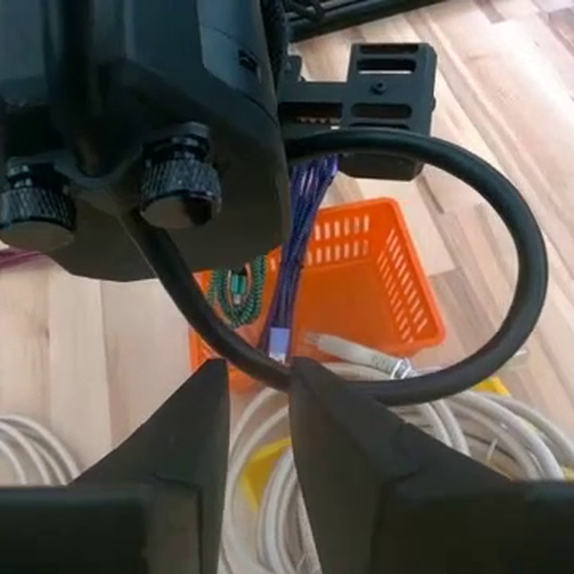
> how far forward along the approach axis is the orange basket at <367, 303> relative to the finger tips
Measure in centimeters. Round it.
Approximately 26 centimeters.
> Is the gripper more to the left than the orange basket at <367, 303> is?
Yes.
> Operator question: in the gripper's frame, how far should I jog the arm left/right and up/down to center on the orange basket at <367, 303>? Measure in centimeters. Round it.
10 centimeters to the right / 9 centimeters down.
